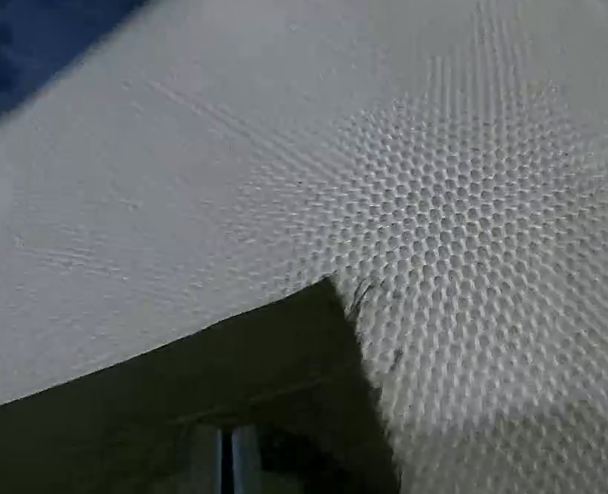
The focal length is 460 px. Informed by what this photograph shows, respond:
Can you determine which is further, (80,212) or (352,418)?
(80,212)

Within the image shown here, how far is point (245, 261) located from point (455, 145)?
3.98 inches

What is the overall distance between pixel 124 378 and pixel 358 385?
10.4 centimetres

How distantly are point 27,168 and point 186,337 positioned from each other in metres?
0.218

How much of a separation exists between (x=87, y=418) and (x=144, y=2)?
314 millimetres

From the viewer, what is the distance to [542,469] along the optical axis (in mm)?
120

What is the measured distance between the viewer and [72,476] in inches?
6.59

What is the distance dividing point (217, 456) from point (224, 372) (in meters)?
0.072

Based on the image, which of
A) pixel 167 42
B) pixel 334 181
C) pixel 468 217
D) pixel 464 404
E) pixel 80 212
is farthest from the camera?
pixel 167 42

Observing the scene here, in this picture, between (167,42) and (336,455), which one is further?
(167,42)

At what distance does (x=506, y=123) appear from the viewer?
0.576ft

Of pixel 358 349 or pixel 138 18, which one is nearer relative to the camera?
pixel 358 349

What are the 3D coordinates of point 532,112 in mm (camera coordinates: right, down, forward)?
(99, -60, 173)

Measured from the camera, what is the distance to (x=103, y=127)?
274 mm

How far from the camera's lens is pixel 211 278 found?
194 millimetres

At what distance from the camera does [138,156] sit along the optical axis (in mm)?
247

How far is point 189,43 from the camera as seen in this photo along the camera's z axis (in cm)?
27.6

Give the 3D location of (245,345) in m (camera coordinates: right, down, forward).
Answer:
(-0.022, 0.038, 0.172)

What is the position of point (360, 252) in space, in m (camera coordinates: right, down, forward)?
(0.022, 0.002, 0.175)

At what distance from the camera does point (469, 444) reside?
0.133 metres

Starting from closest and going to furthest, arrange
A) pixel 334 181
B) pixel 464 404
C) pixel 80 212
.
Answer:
pixel 464 404
pixel 334 181
pixel 80 212

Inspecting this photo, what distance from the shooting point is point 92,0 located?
0.303m

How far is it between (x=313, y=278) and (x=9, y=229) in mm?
234
